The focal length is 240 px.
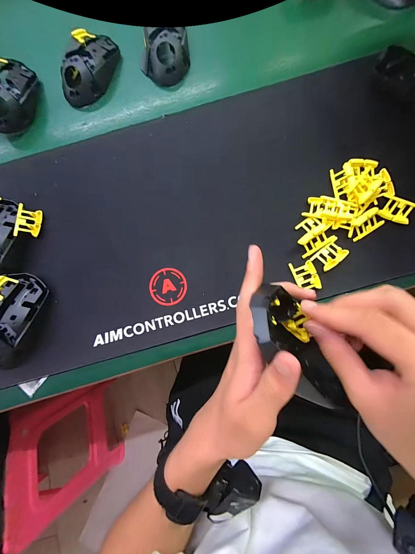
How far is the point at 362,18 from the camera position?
394mm

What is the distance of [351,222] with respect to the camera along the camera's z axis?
0.291m

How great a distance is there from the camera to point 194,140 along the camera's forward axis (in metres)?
0.340

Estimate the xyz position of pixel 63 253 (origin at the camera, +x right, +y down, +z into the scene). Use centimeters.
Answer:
(-19.3, -3.1, 31.9)

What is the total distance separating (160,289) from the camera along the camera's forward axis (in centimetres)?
30.4

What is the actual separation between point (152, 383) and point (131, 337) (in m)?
0.819

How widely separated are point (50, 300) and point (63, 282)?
2.6 cm

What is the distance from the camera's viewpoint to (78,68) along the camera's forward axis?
333mm

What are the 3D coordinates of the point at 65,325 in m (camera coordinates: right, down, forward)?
(-0.188, 0.064, 0.315)

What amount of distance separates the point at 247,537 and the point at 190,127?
1.580 ft

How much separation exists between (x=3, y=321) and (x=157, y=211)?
0.768ft

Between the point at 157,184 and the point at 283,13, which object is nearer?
the point at 157,184

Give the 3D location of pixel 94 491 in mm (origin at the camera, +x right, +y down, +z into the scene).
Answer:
(-443, 842, 935)

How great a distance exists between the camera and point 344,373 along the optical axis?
0.174 meters

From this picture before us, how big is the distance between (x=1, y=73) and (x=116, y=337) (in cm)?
40.5

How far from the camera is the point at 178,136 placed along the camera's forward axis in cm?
33.3

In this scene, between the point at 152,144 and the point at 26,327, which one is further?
the point at 152,144

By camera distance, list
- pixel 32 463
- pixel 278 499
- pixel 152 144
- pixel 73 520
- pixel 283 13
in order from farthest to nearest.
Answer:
pixel 73 520
pixel 32 463
pixel 283 13
pixel 152 144
pixel 278 499

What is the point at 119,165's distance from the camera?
1.086 ft

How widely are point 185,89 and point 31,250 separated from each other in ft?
1.039

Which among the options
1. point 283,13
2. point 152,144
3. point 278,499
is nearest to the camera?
point 278,499

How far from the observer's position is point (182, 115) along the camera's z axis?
12.92 inches
